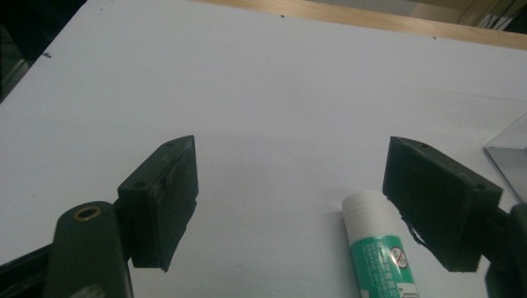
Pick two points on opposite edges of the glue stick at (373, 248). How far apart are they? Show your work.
Physical size ≈ 2.5 cm
Edges: (352, 254), (401, 241)
Size in the image = sqrt((401 - 352)^2 + (254 - 241)^2) = 51 px
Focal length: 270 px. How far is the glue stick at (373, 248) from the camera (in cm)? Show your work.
Distance from the camera = focal length * physical size / size in the image = 270 * 2.5 / 51 = 13.2 cm
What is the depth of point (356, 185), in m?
0.182
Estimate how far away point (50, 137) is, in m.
0.167
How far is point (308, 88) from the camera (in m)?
0.239
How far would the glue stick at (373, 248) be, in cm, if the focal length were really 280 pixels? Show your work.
Distance from the camera = focal length * physical size / size in the image = 280 * 2.5 / 51 = 13.7 cm
